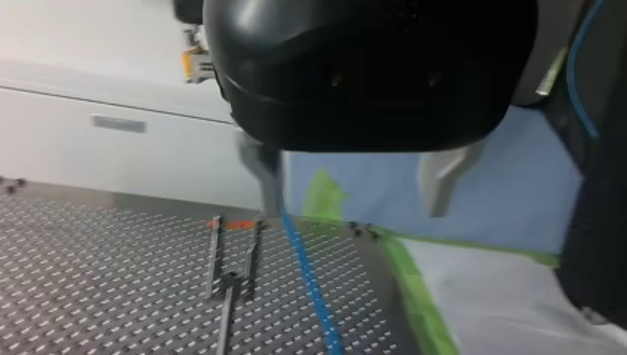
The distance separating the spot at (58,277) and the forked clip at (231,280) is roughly 10.4 in.
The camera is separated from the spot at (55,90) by 41.8 in.
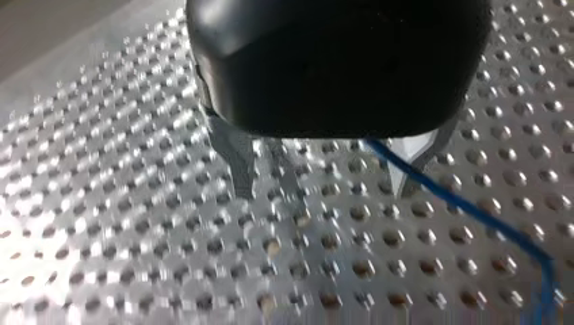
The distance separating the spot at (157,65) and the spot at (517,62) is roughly 9.2 in.
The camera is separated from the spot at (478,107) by 8.6 in.
